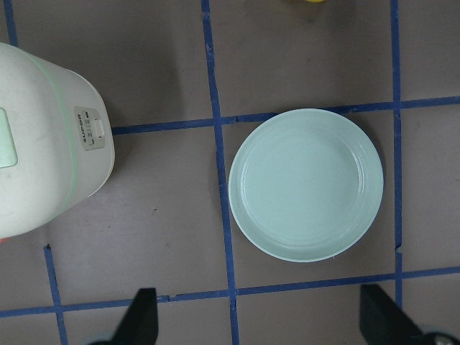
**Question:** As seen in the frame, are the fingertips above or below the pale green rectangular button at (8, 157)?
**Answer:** below

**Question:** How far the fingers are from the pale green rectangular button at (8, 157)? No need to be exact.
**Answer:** about 22 cm

